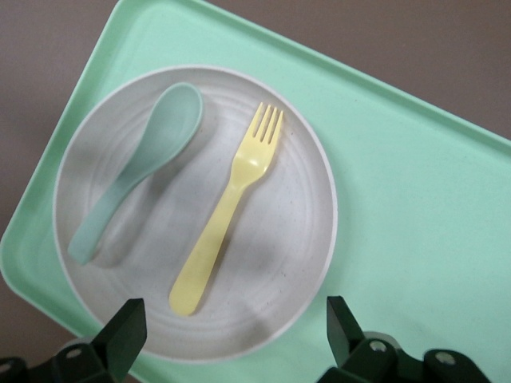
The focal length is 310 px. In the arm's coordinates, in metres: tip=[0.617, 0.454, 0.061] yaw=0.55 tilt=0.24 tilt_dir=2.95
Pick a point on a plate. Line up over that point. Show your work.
Plate: pixel (279, 280)
Where the gripper would land: (255, 280)
Gap right in the picture: about 0.017 m
Gap up in the picture: about 0.000 m
Picture right, in the arm's axes = (cos(yaw), sin(yaw)) = (cos(0.55), sin(0.55)) = (0.853, 0.523)
Picture up, in the arm's axes = (-sin(yaw), cos(yaw)) = (-0.523, 0.853)
Move = gap right * picture right + gap up * picture up = 0.017 * (0.853, 0.523) + 0.000 * (-0.523, 0.853) = (0.015, 0.009) m
Goal = tip + move = (0.617, 0.454) + (0.015, 0.009) = (0.632, 0.463) m
Length of the move = sqrt(0.015^2 + 0.009^2) = 0.017 m
Lined up to begin with (within 0.02 m)? 0.017 < 0.02, so yes
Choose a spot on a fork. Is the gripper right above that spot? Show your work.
Fork: pixel (227, 208)
Where the gripper would land: (255, 280)
Gap right in the picture: about -0.017 m
Gap up in the picture: about 0.050 m
Picture right, in the arm's axes = (cos(yaw), sin(yaw)) = (cos(0.55), sin(0.55)) = (0.853, 0.523)
Picture up, in the arm's axes = (-sin(yaw), cos(yaw)) = (-0.523, 0.853)
Move = gap right * picture right + gap up * picture up = -0.017 * (0.853, 0.523) + 0.050 * (-0.523, 0.853) = (-0.041, 0.034) m
Goal = tip + move = (0.617, 0.454) + (-0.041, 0.034) = (0.576, 0.488) m
Length of the move = sqrt((-0.041)^2 + 0.034^2) = 0.053 m
Lined up (within 0.02 m)? 0.053 >= 0.02, so no
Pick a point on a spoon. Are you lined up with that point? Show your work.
Spoon: pixel (135, 171)
Where the gripper would land: (255, 280)
Gap right in the picture: about -0.079 m
Gap up in the picture: about 0.078 m
Picture right, in the arm's axes = (cos(yaw), sin(yaw)) = (cos(0.55), sin(0.55)) = (0.853, 0.523)
Picture up, in the arm's axes = (-sin(yaw), cos(yaw)) = (-0.523, 0.853)
Move = gap right * picture right + gap up * picture up = -0.079 * (0.853, 0.523) + 0.078 * (-0.523, 0.853) = (-0.108, 0.025) m
Goal = tip + move = (0.617, 0.454) + (-0.108, 0.025) = (0.509, 0.479) m
Length of the move = sqrt((-0.108)^2 + 0.025^2) = 0.111 m
Lined up (within 0.02 m)? 0.111 >= 0.02, so no
